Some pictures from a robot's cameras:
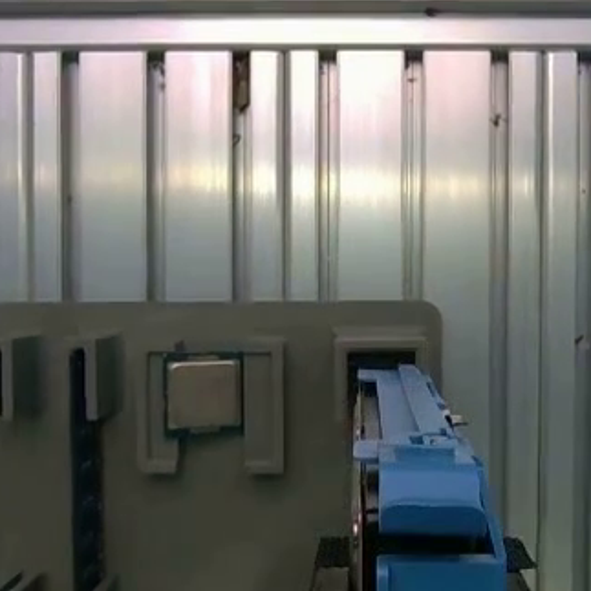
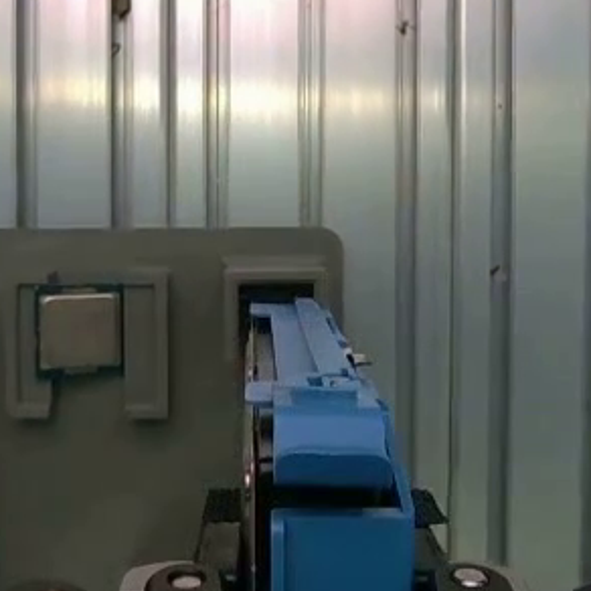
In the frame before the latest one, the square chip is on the left.
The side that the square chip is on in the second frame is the left.
